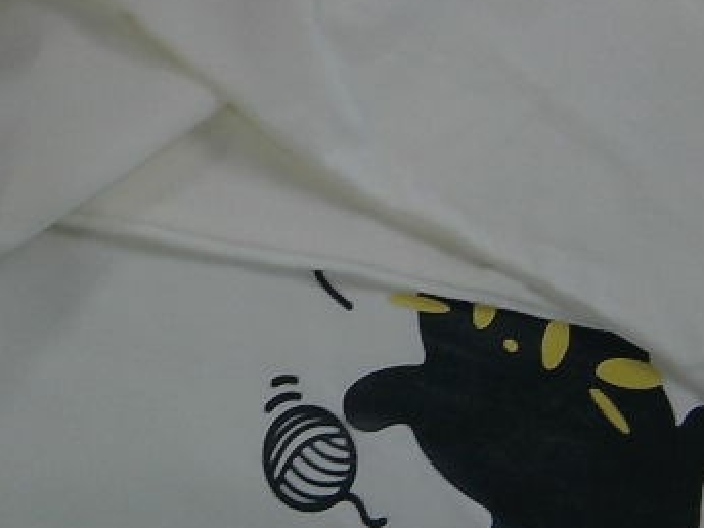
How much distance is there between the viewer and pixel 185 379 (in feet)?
0.892

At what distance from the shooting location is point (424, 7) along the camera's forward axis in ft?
1.040

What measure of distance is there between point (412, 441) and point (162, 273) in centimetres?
9.8

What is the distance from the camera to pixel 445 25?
0.321 meters

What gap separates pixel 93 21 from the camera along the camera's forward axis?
259 mm

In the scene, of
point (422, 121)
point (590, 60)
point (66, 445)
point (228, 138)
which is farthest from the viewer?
point (590, 60)

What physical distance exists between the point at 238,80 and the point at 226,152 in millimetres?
22

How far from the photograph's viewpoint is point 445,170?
31.7 cm

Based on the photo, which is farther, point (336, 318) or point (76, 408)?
point (336, 318)

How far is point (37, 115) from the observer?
0.251 metres

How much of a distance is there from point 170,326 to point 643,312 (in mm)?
176

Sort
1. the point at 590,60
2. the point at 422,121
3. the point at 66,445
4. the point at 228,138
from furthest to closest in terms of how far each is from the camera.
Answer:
the point at 590,60
the point at 422,121
the point at 228,138
the point at 66,445

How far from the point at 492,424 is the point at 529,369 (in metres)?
0.024

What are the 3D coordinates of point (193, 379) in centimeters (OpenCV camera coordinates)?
(-4.6, 3.3, 27.3)

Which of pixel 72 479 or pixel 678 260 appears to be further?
pixel 678 260

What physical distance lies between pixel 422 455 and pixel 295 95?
12.1 centimetres

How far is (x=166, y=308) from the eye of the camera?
0.270 m

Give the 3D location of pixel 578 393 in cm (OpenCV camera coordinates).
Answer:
(7.8, 4.5, 34.0)

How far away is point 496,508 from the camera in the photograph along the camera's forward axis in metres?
0.320

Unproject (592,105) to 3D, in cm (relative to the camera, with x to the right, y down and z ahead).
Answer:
(8.8, -5.8, 35.1)

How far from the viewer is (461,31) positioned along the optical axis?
324 mm

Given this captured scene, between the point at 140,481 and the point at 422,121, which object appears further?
the point at 422,121

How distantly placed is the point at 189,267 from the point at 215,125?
0.043 metres
